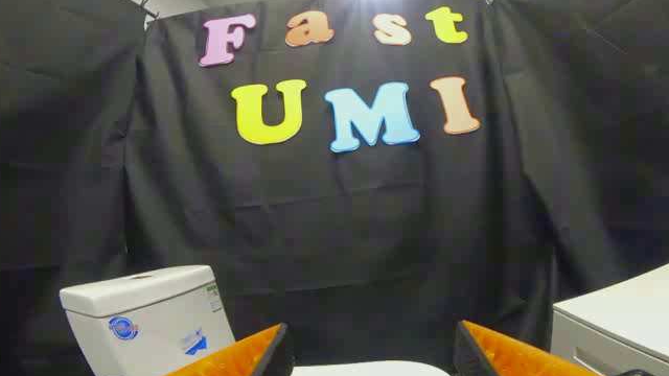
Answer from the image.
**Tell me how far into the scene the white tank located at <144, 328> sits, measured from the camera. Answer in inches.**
18 inches.

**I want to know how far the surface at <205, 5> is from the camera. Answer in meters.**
2.72 meters.

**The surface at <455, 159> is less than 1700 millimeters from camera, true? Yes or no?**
Yes.

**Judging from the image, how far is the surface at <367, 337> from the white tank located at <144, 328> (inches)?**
40 inches.

